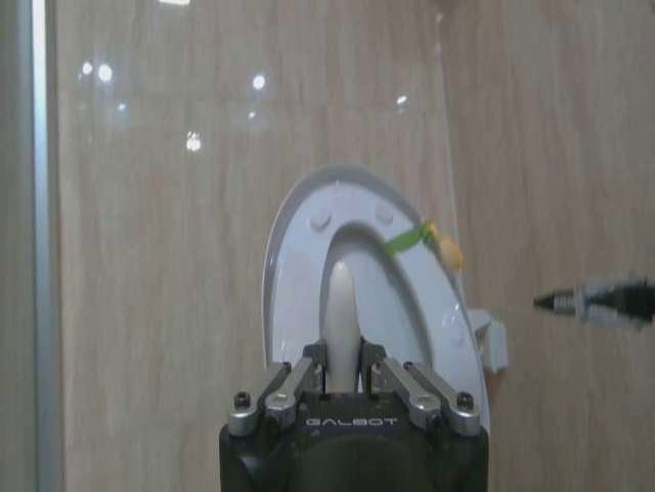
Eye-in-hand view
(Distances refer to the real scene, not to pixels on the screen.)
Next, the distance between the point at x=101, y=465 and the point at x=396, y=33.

117.0 centimetres

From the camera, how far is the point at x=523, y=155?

87.2 centimetres

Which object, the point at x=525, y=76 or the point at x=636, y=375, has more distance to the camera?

the point at x=525, y=76

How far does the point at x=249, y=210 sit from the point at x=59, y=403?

50.5 centimetres

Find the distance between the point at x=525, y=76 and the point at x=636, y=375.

57.2 centimetres

